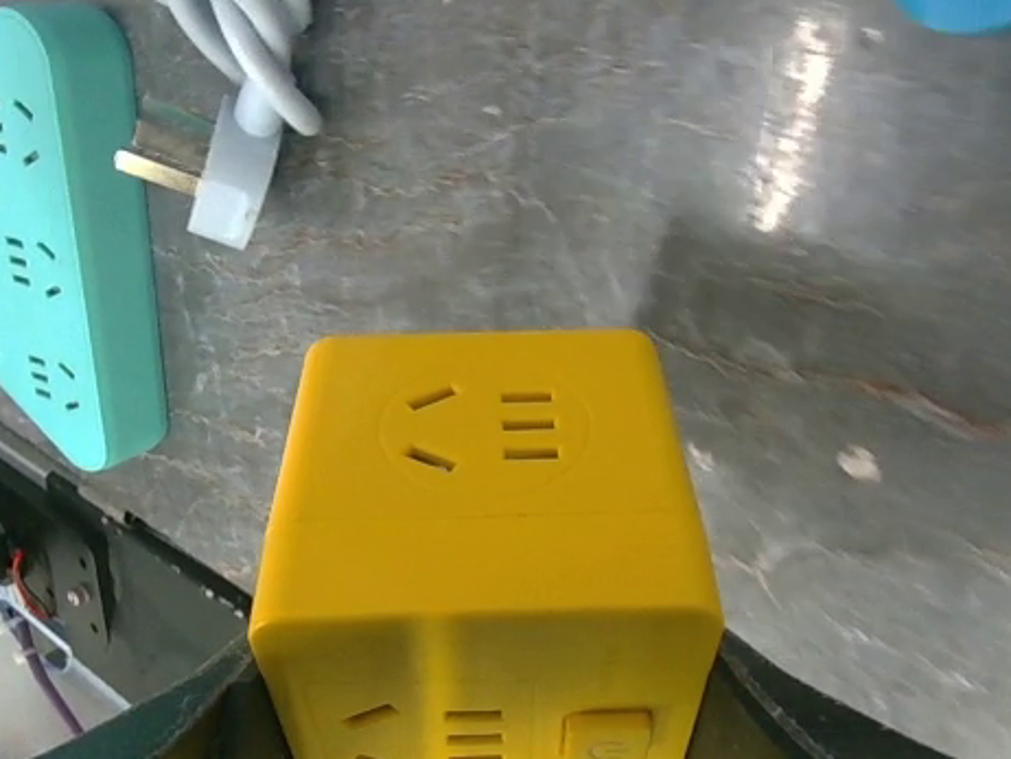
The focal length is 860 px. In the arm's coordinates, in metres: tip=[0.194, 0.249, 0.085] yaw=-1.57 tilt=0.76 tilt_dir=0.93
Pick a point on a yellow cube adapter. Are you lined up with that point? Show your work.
Yellow cube adapter: at (489, 622)
Spot straight below the gripper: (494, 622)
Gap right in the picture ≈ 0.023 m
Gap up in the picture ≈ 0.025 m
Picture right, in the arm's axes = (cos(yaw), sin(yaw)) = (cos(-1.57), sin(-1.57)) = (0.001, -1.000)
Picture up, in the arm's axes = (-sin(yaw), cos(yaw)) = (1.000, 0.001)
Move = gap right * picture right + gap up * picture up = 0.023 * (0.001, -1.000) + 0.025 * (1.000, 0.001) = (0.025, -0.023) m
New position = tip + move = (0.194, 0.249) + (0.025, -0.023) = (0.219, 0.226) m
Length of the move = sqrt(0.025^2 + (-0.023)^2) = 0.034 m
Lined up (within 0.02 m)? 0.034 >= 0.02, so no
